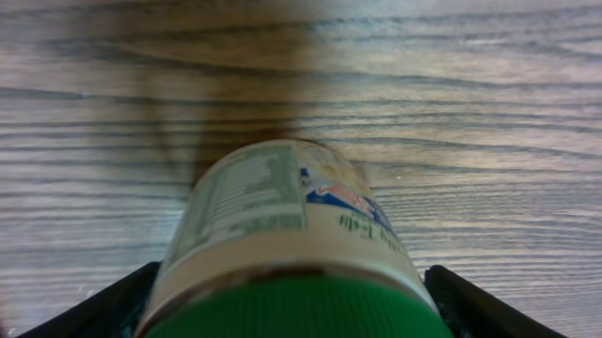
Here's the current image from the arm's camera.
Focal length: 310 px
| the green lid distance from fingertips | 1.8 inches |
